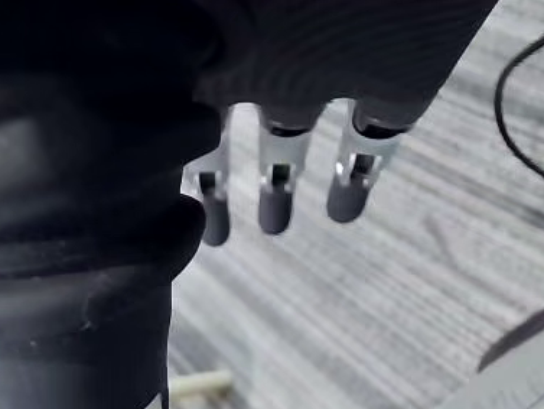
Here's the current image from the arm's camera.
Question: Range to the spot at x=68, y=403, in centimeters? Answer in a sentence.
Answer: Measured from the camera, the spot at x=68, y=403 is 6 cm away.

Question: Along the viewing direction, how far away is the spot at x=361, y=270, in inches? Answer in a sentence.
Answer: Along the camera's viewing axis, the spot at x=361, y=270 is 20 in out.

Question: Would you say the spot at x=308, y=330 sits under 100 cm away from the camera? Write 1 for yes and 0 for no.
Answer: 1

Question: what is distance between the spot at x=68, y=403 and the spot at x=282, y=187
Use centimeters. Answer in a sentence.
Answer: A string stretched from the spot at x=68, y=403 to the spot at x=282, y=187 would measure 13 cm.

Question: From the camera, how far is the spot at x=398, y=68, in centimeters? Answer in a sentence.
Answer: Measured from the camera, the spot at x=398, y=68 is 10 cm away.

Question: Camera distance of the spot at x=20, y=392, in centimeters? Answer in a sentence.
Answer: Looking through the camera, the spot at x=20, y=392 is about 6 cm away.

